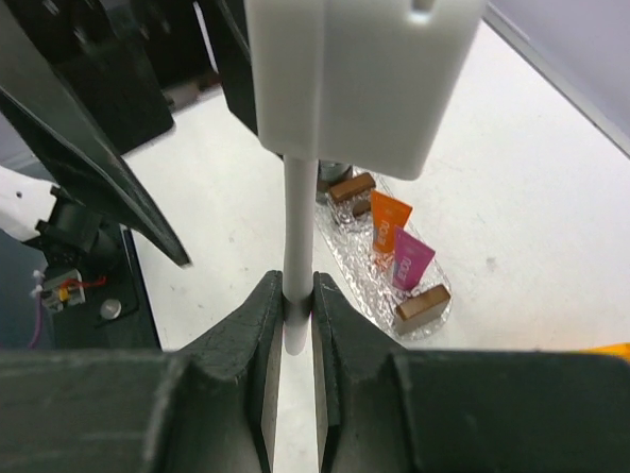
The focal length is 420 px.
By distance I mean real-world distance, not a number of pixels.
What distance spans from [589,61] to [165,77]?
2.258 ft

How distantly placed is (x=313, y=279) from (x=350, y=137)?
0.059 meters

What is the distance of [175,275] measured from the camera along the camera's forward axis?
59.4 cm

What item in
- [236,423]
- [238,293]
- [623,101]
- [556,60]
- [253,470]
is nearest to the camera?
[236,423]

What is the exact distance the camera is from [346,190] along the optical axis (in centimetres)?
53.0

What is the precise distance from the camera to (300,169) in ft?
0.337

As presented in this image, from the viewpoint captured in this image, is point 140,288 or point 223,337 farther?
point 140,288

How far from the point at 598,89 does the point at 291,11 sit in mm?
748

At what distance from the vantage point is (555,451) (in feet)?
0.097

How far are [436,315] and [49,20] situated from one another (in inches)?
18.00

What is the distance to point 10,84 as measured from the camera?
130 mm

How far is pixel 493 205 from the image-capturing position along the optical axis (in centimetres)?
58.7

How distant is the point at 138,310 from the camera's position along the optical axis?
0.573 meters

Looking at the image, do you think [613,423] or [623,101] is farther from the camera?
[623,101]

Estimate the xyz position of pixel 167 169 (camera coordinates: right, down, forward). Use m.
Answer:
(-0.244, -0.111, 0.682)

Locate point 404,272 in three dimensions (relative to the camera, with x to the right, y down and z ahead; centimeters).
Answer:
(9.5, 3.9, 45.2)

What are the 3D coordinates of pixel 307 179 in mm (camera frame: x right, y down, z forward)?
(-2, -14, 105)

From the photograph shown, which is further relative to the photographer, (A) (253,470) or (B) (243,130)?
(B) (243,130)

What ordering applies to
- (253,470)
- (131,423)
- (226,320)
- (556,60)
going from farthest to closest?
(556,60), (226,320), (253,470), (131,423)

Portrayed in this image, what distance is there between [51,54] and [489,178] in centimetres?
57.4

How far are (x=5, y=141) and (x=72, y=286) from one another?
1.096 ft

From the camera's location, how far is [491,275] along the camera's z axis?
0.544 metres

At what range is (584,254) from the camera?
54.2cm
